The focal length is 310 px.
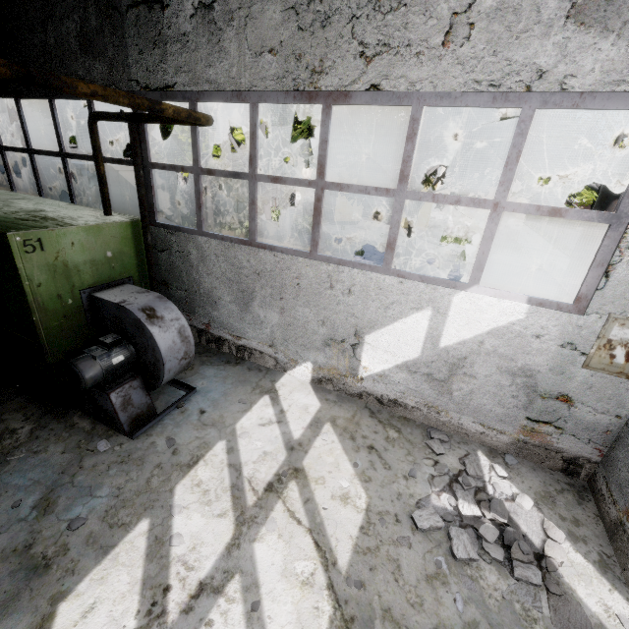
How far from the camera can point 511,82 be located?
370 cm

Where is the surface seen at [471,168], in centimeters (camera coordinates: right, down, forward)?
(478, -445, 959)

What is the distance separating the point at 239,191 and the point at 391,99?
816 inches

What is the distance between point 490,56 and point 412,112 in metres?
0.98

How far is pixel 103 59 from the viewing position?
19.6 feet

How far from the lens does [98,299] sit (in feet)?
16.3

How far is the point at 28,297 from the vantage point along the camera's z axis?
4.32 m

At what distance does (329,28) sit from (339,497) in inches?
252

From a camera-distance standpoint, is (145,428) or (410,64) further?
(145,428)

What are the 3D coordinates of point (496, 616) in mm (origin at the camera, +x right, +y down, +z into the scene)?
(1905, 3159, 3287)

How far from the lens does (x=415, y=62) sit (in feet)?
13.2

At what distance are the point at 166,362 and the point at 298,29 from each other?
521 cm

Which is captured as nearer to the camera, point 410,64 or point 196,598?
point 196,598

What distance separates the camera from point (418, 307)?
201 inches

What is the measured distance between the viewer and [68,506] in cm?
391

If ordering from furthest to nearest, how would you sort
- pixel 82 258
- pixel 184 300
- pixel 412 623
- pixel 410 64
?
pixel 184 300
pixel 82 258
pixel 410 64
pixel 412 623

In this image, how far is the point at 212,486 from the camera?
170 inches

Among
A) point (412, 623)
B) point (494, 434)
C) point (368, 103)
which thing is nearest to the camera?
point (412, 623)

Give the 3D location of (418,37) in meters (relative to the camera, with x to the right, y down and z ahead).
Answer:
(1.29, -3.45, 3.92)

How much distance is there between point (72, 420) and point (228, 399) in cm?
247

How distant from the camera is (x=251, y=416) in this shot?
5578 mm

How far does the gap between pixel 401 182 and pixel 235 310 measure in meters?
4.13

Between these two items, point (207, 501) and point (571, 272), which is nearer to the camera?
point (207, 501)
